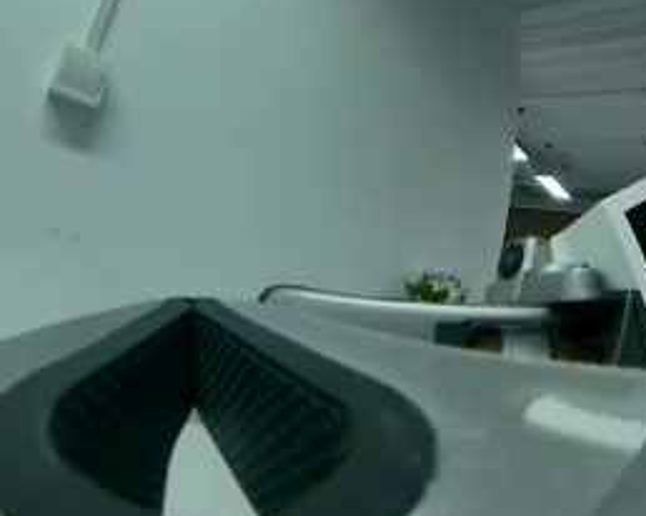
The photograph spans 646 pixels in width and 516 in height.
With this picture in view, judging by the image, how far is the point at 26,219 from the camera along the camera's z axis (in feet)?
1.568

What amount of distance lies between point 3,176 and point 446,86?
1337mm

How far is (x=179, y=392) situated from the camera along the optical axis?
113 millimetres

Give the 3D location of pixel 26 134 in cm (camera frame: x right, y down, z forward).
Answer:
(-44.4, -16.0, 43.5)

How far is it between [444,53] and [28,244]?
1357 mm

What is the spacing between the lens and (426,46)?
45.19 inches

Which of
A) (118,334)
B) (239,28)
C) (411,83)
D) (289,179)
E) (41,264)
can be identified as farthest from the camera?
(411,83)

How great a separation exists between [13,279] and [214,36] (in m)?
0.577

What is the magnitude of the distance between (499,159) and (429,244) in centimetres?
66.0

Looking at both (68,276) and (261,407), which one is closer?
(261,407)

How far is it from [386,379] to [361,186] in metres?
0.967

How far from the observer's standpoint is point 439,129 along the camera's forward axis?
127.2 cm

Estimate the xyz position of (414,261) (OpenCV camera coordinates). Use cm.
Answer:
(28.8, 1.7, 130.3)

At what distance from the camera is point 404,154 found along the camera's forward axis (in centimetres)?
114.3

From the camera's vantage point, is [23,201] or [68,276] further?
[68,276]

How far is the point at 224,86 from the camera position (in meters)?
0.661

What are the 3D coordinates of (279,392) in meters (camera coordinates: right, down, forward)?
(-0.008, 0.029, 0.088)

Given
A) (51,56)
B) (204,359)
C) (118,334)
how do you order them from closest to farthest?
(118,334)
(204,359)
(51,56)

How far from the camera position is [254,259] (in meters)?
0.827

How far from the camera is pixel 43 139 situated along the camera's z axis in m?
0.458

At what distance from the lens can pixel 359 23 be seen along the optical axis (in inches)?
35.40

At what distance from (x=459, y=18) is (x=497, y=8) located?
1.531 ft

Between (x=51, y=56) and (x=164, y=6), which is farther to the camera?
(x=164, y=6)
